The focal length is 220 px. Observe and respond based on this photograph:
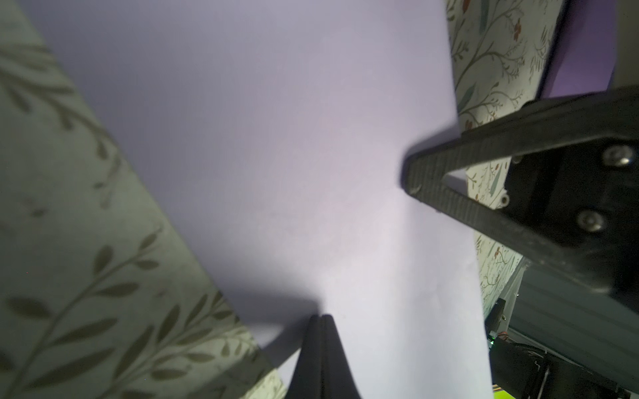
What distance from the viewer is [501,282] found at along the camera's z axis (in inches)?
15.30

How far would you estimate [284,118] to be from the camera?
2.47 inches

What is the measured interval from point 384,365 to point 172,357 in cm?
10.3

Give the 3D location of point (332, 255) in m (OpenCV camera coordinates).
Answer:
(0.006, 0.021, 0.087)

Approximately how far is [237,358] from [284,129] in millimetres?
73

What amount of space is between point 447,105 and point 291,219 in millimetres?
86

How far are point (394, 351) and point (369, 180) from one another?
3.65 inches

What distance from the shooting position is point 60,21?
1.47 inches

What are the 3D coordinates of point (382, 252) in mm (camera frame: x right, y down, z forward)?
(28, 23, 99)

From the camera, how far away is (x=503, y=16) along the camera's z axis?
0.476 feet

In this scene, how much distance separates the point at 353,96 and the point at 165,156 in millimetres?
55

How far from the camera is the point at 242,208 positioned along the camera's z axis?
0.064 meters

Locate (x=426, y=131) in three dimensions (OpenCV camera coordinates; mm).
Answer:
(46, -27, 96)

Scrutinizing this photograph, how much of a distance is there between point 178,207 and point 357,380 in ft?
0.377

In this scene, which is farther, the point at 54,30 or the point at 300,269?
the point at 300,269

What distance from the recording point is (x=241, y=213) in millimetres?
64

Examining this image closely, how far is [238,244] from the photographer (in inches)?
2.60

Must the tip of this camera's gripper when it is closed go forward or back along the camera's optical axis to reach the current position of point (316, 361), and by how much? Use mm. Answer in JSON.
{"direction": "back", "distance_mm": 27}

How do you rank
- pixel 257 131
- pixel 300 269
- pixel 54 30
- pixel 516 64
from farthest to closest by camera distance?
1. pixel 516 64
2. pixel 300 269
3. pixel 257 131
4. pixel 54 30

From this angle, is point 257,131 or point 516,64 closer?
point 257,131

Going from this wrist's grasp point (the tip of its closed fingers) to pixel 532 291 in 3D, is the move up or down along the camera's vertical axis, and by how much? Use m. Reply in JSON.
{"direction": "down", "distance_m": 0.173}

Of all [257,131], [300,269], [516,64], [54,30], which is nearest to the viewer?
[54,30]

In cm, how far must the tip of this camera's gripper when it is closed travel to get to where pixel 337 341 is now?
2.0

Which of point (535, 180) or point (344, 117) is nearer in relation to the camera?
point (344, 117)

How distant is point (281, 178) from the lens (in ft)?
0.221

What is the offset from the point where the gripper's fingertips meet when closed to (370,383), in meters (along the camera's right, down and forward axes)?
(0.028, 0.041, 0.023)

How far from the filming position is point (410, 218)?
10.2 cm
